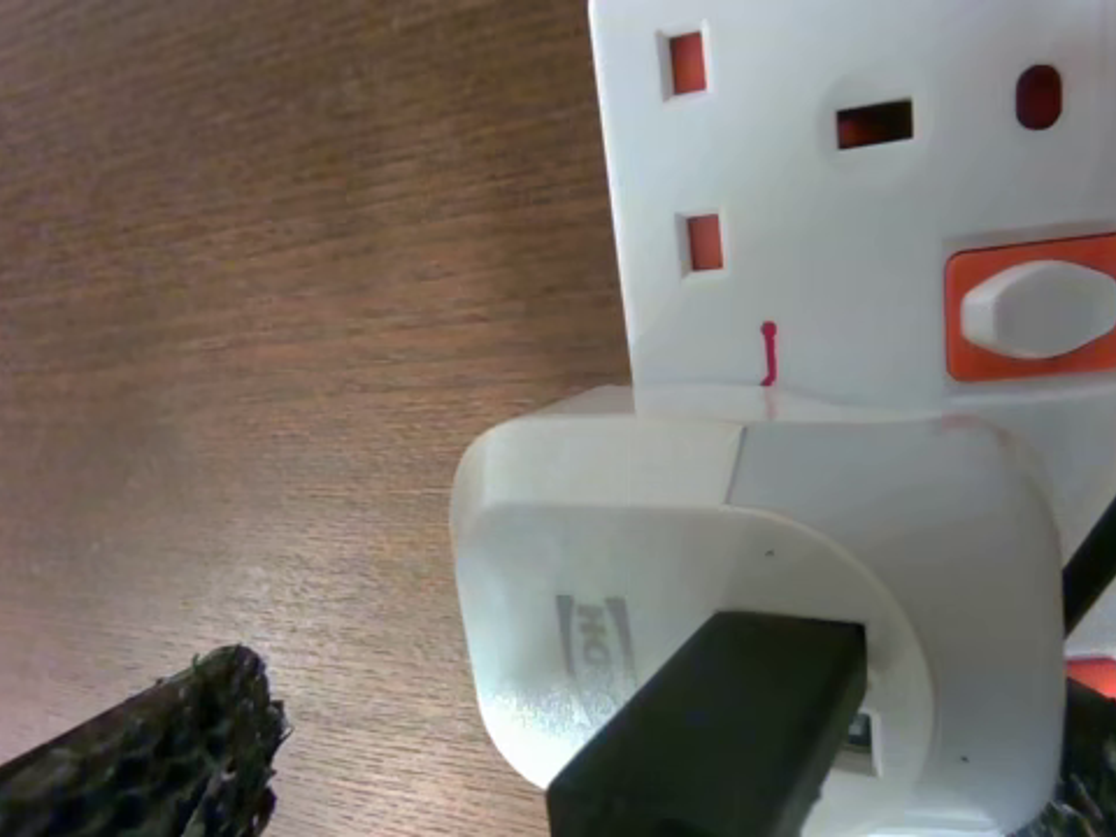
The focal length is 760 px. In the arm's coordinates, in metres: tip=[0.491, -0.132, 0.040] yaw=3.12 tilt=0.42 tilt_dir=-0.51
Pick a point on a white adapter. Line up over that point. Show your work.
White adapter: pixel (859, 456)
Going straight down, the gripper lands at: (635, 692)
Offset right in the image ~ 0.025 m
Offset up in the image ~ 0.035 m
Image right, in the arm's axes = (cos(yaw), sin(yaw)) = (cos(3.12), sin(3.12)) = (-1.000, 0.022)
Image up, in the arm's axes = (-sin(yaw), cos(yaw)) = (-0.022, -1.000)
Move = offset right * image right + offset up * image up = 0.025 * (-1.000, 0.022) + 0.035 * (-0.022, -1.000) = (-0.026, -0.034) m
Target = tip + move = (0.491, -0.132) + (-0.026, -0.034) = (0.465, -0.166) m
Length of the move = sqrt((-0.026)**2 + (-0.034)**2) = 0.043 m
Lined up before the move (within 0.02 m)? 0.043 >= 0.02, so no
